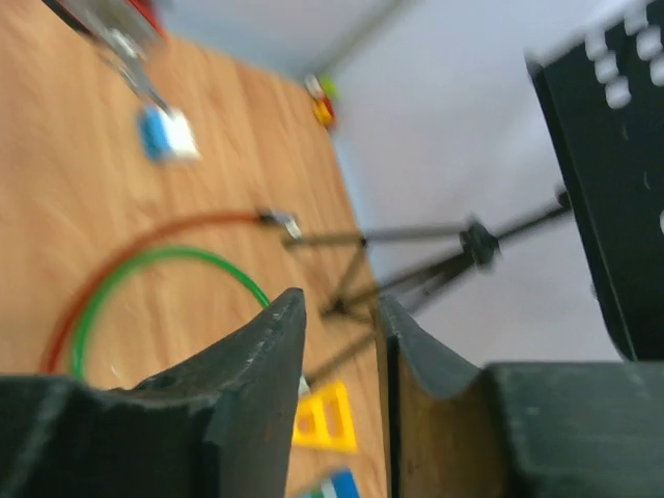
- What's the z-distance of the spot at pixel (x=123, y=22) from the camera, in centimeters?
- The spot at pixel (x=123, y=22) sits about 15.0 centimeters away.
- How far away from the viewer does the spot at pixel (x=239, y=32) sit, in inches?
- The depth is 32.9 inches.
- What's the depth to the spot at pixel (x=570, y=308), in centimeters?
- 65.1 centimeters or so.
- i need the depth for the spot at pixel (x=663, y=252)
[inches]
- I'd say 13.7 inches.
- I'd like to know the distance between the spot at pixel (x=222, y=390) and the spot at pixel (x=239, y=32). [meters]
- About 0.889 meters apart.
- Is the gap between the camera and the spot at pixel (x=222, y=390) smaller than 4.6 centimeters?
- no
